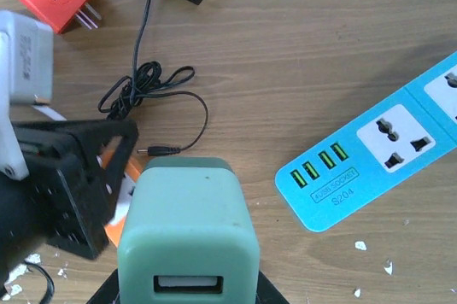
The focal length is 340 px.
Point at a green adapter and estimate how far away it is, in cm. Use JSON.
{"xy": [188, 252], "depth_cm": 5.8}
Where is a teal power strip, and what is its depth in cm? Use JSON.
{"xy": [408, 131], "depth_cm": 20.8}
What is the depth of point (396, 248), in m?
0.23
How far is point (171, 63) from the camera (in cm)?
29.1
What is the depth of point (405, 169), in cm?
20.5
